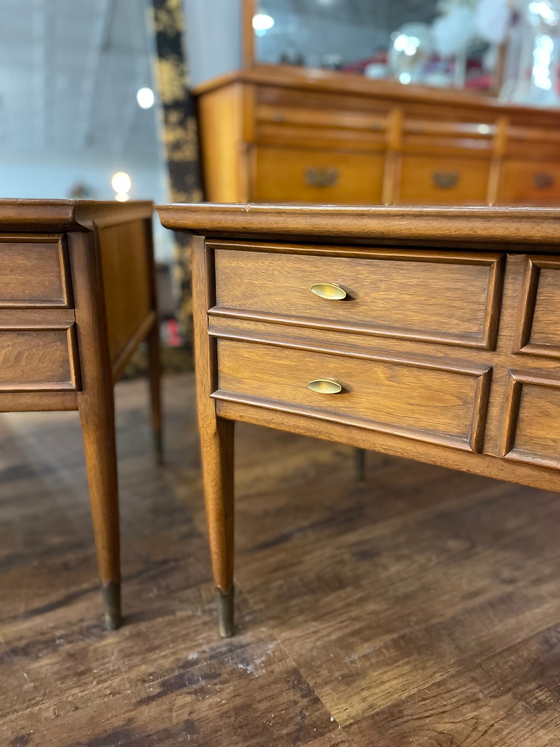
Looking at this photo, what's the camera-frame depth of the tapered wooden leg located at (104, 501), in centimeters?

Roughly 81.7 cm

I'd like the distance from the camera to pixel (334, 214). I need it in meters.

Roughly 0.659 m

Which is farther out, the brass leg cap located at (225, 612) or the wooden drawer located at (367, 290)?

The brass leg cap

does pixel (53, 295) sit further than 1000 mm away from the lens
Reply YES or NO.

NO

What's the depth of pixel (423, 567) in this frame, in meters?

Roughly 0.956 m

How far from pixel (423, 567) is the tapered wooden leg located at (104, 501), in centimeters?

Roughly 39.4 cm

